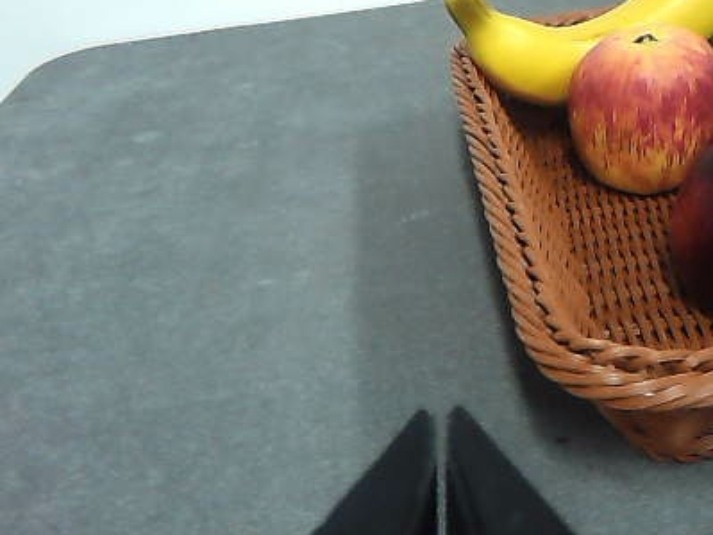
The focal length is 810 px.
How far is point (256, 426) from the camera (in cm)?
29.2
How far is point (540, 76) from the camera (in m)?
0.393
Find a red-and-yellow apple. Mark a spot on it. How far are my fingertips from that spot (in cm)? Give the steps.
Where the fingertips would meet: pixel (448, 432), depth ~ 12.3 cm
Red-and-yellow apple: pixel (645, 92), depth ~ 34.1 cm
Forward = object depth - fingertip depth = 34.1 - 12.3 = 21.8 cm
Right of the fingertips ~ 8.4 cm
Down from the fingertips ~ -9.1 cm
Straight-line distance = sqrt(forward**2 + right**2 + down**2) = sqrt(21.8**2 + 8.4**2 + (-9.1)**2) = 25.1 cm
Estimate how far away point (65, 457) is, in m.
0.289
